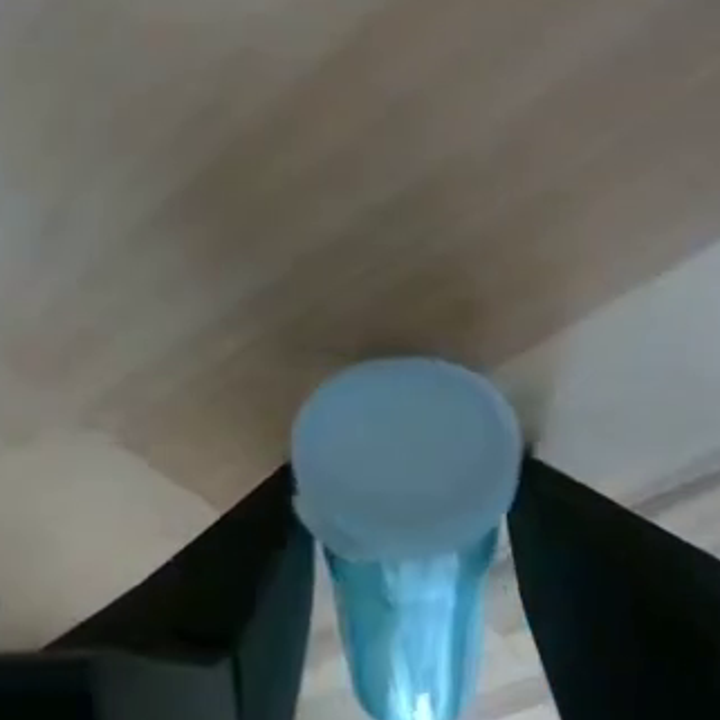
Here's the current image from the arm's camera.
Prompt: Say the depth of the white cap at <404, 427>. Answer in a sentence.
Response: The photo places the white cap at <404, 427> at a depth of 8.5 centimeters.

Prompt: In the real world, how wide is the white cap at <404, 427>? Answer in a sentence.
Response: To fit around the white cap at <404, 427>, the fingers should spread 2.7 centimeters.

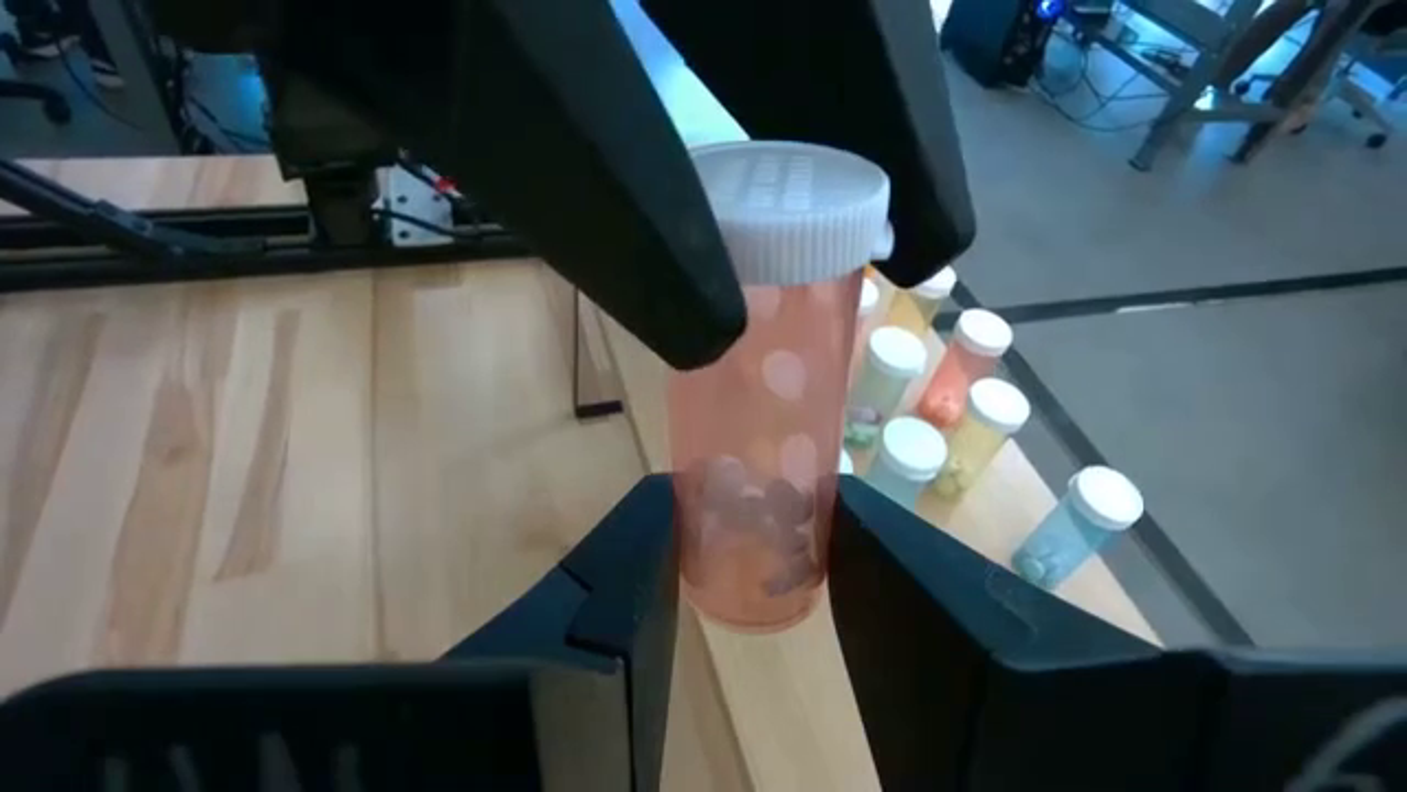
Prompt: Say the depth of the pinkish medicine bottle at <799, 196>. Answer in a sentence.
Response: The photo places the pinkish medicine bottle at <799, 196> at a depth of 7.2 centimeters.

